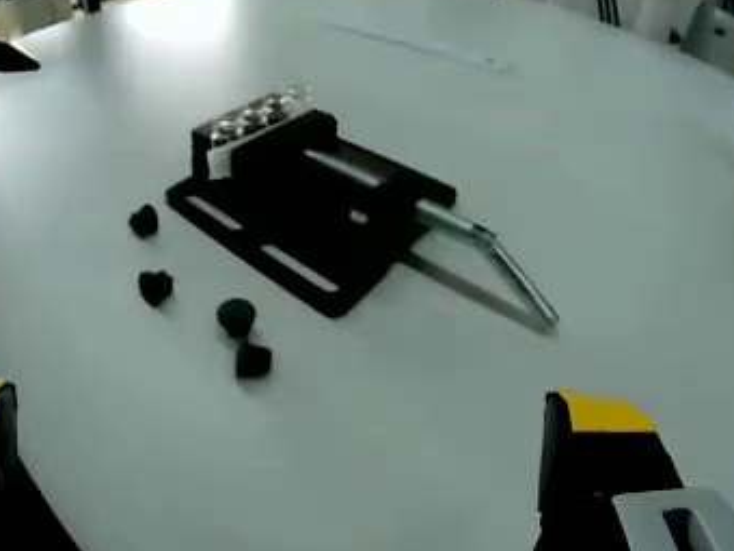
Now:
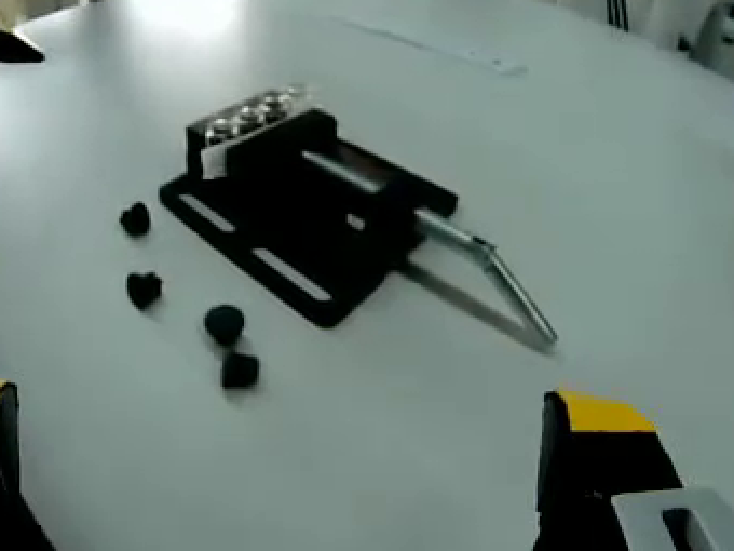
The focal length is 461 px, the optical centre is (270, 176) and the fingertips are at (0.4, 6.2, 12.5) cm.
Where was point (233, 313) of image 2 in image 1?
[244, 306]
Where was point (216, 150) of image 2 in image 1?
[222, 151]
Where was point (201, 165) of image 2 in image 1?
[207, 166]
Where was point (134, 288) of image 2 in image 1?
[146, 286]
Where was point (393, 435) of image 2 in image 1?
[404, 420]
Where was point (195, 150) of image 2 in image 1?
[200, 151]
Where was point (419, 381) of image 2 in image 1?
[427, 366]
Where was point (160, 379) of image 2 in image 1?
[171, 374]
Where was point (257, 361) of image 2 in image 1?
[270, 352]
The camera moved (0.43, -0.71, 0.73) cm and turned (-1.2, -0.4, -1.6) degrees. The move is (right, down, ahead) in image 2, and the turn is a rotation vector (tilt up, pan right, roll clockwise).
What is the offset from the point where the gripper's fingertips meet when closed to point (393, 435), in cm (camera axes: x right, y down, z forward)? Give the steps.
Same point in image 1: (404, 420)
Lens distortion: too large to triangulate
Depth: about 16.9 cm
Right of the camera: about 5.3 cm
Down from the camera: about 11.0 cm
From the fingertips = (right, down, depth) - fingertips = (5.3, 11.0, 16.9) - (0.4, 6.2, 12.5) = (4.9, 4.8, 4.4) cm
If I closed now, would that point be between the fingertips? no
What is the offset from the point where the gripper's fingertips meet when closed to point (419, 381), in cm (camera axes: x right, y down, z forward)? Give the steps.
Same point in image 1: (427, 366)
Lens distortion: too large to triangulate
Depth: about 19.1 cm
Right of the camera: about 6.9 cm
Down from the camera: about 9.5 cm
From the fingertips = (right, down, depth) - fingertips = (6.9, 9.5, 19.1) - (0.4, 6.2, 12.5) = (6.5, 3.3, 6.6) cm
If I closed now, would that point be between the fingertips? no
